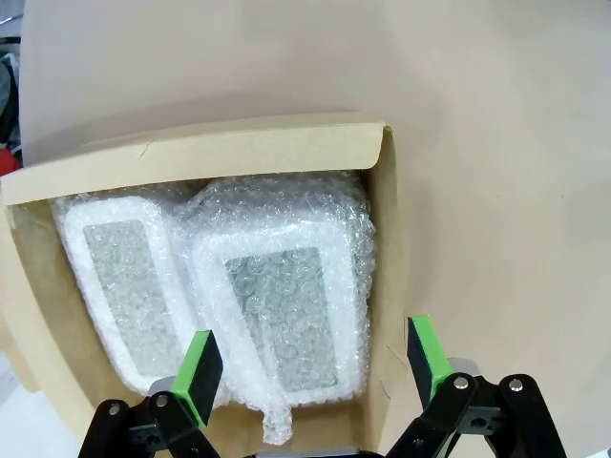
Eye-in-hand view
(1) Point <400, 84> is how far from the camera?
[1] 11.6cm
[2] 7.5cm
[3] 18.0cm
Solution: 3
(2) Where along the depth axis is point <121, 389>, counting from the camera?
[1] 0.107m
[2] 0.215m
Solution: 2
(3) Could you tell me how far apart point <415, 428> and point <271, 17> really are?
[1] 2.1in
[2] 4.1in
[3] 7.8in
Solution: 3
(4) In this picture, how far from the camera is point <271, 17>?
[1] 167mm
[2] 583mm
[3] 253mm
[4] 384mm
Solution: 1
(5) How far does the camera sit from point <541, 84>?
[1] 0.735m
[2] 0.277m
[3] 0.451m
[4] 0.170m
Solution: 4
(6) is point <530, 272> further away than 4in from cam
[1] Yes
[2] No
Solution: 1
